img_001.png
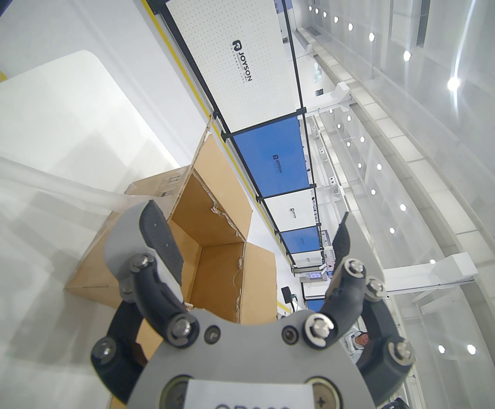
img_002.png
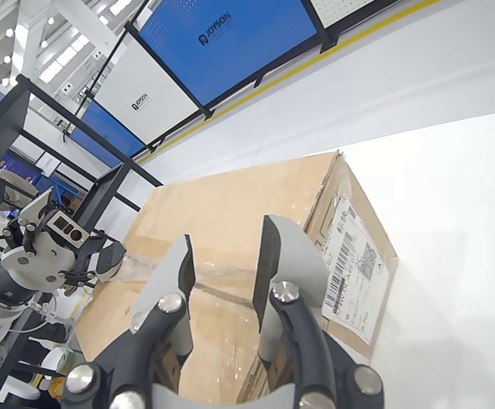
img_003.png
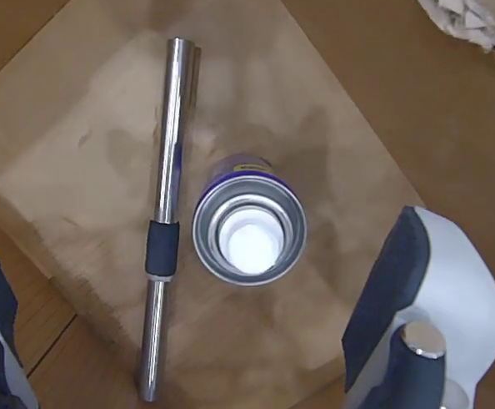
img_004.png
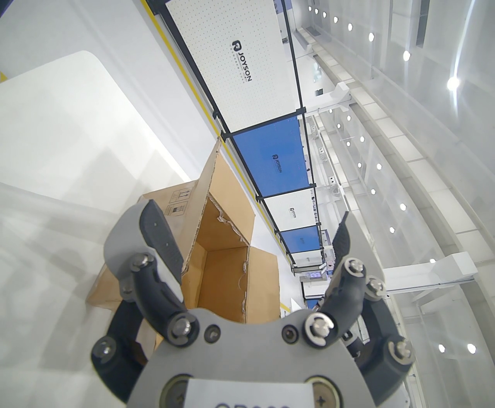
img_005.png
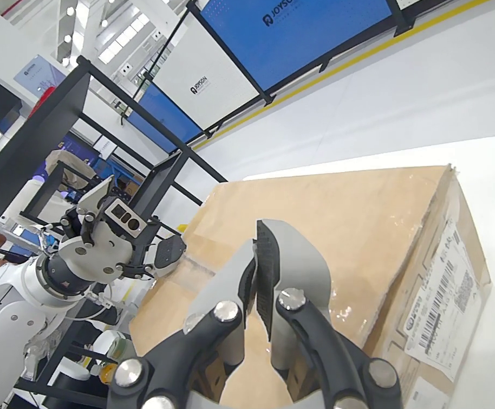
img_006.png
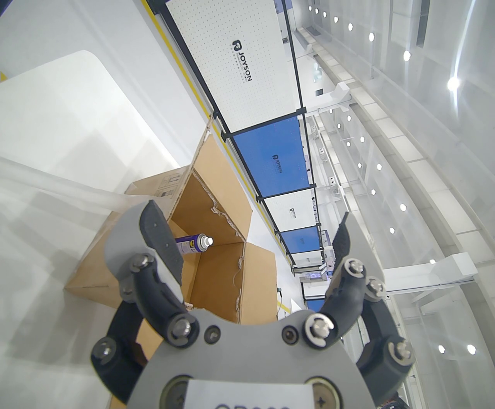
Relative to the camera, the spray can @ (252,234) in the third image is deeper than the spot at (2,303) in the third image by four centimetres.
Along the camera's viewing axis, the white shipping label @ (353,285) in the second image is twenty centimetres out.
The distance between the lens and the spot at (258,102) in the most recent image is two hundred twenty-seven centimetres.
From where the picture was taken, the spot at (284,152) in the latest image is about two hundred eighty-seven centimetres away.
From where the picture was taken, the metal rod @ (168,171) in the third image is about twenty-three centimetres away.
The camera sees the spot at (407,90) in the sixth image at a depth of four hundred forty-six centimetres.
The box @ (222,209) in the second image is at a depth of twenty-four centimetres.
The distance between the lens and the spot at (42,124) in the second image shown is two hundred ninety-six centimetres.
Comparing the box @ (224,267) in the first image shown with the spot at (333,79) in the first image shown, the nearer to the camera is the box @ (224,267) in the first image shown.
